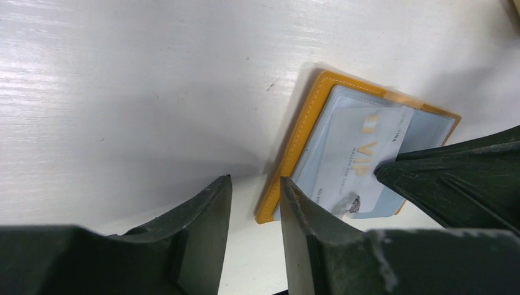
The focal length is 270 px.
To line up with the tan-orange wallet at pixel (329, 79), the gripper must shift right.
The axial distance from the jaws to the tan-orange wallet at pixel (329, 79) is 1.5in.
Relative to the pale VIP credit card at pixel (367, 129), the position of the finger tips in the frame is lower.
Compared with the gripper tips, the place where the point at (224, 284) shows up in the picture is lower.
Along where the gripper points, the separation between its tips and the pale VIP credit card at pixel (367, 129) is 1.3in.
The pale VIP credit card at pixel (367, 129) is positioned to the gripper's right.
